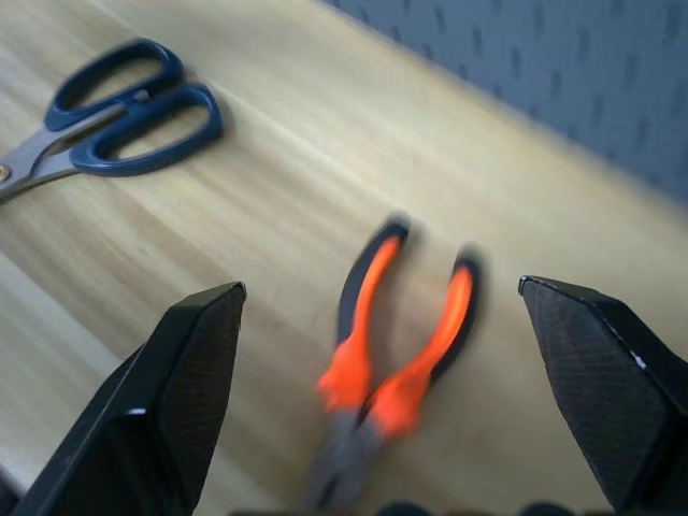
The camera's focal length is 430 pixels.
Between the surface at (467,338) and the surface at (76,95), the one that comes first in depth is the surface at (467,338).
The distance from the camera to the surface at (145,267) is 19.8 cm.
A straight line from the surface at (55,151) to the surface at (145,267) would be 8.1 cm long.
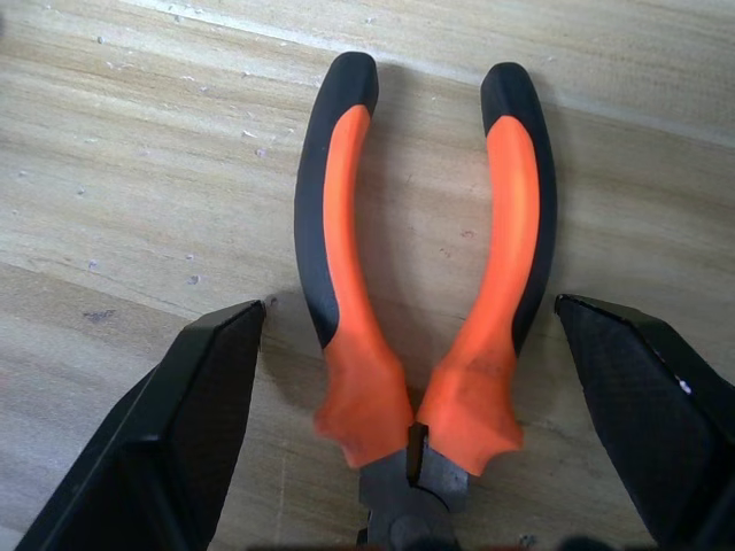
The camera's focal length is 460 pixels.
Between the surface at (291,289) and the surface at (635,336), the one that comes first in depth is the surface at (635,336).
The distance from the camera to the surface at (651,260) is 10.9 cm.
A straight line from the surface at (635,336) to the orange-and-black pliers at pixel (485,325) would be 2.7 cm long.
